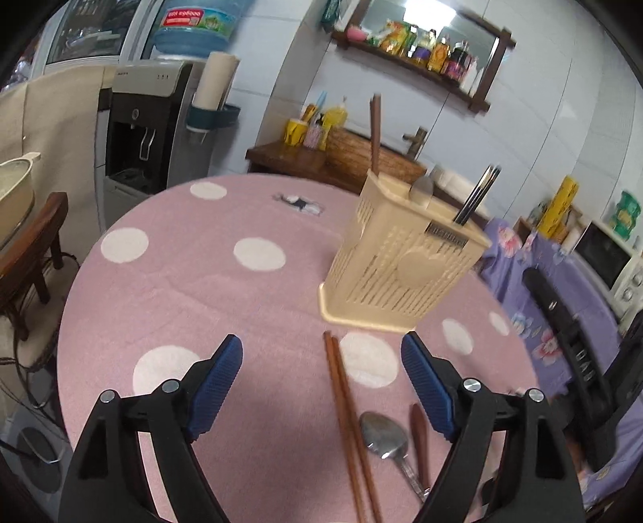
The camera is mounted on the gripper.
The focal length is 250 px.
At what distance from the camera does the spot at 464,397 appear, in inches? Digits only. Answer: 2.5
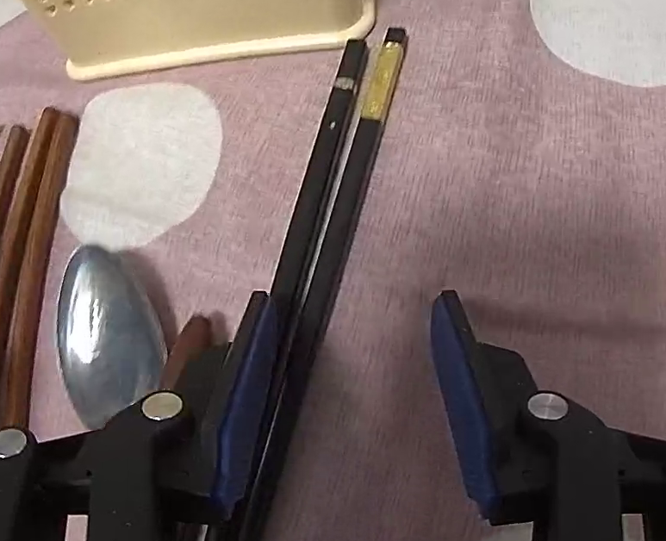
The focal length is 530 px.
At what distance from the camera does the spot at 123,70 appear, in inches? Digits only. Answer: 7.4
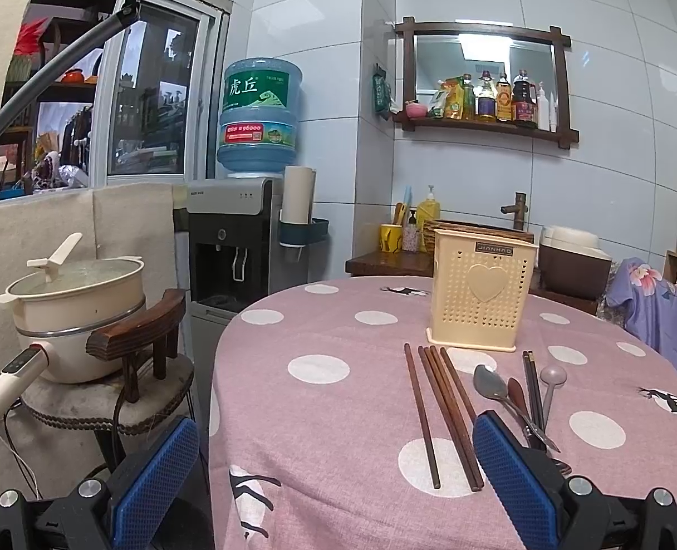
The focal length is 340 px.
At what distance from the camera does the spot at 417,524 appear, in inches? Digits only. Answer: 6.6
